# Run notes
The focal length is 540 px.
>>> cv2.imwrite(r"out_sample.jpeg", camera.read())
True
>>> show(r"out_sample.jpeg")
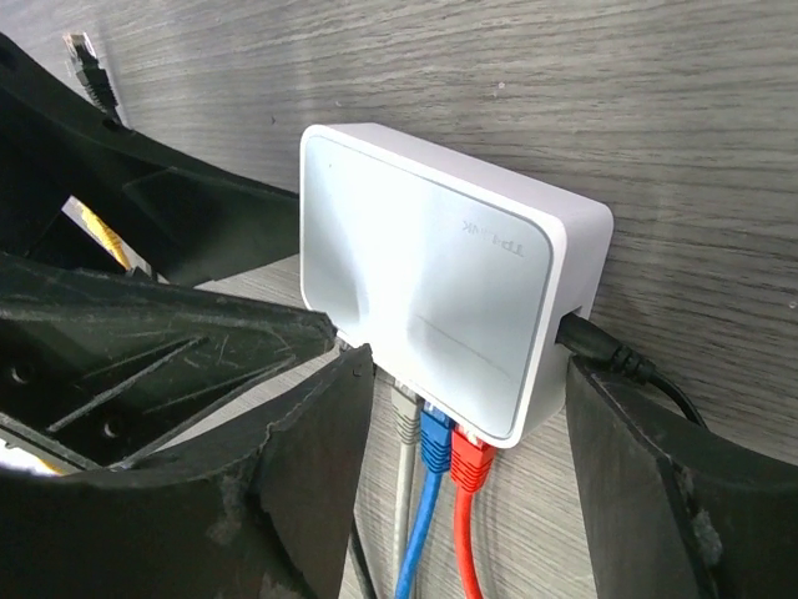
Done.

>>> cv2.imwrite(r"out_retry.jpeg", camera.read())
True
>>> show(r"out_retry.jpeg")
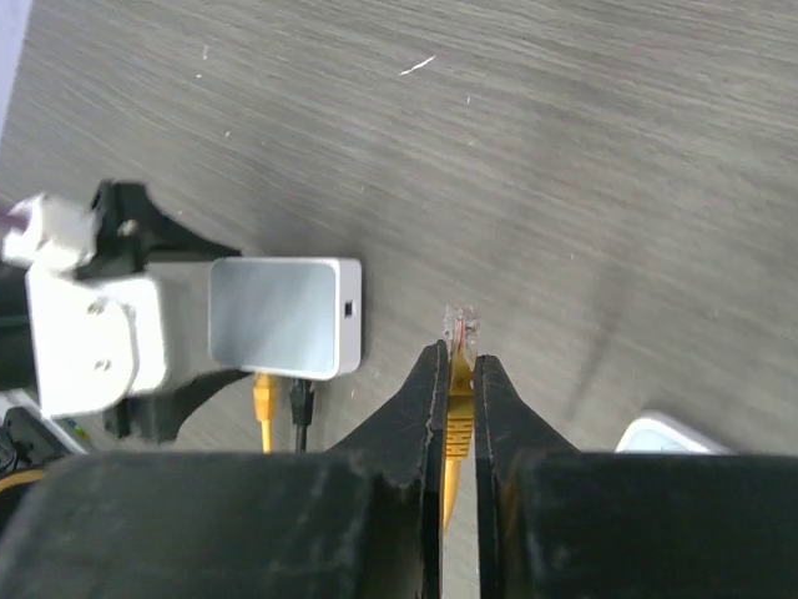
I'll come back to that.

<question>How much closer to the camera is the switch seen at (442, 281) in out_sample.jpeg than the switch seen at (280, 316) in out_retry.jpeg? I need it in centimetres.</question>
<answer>18.4 centimetres</answer>
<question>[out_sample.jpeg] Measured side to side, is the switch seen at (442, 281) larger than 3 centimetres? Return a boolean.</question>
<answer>True</answer>
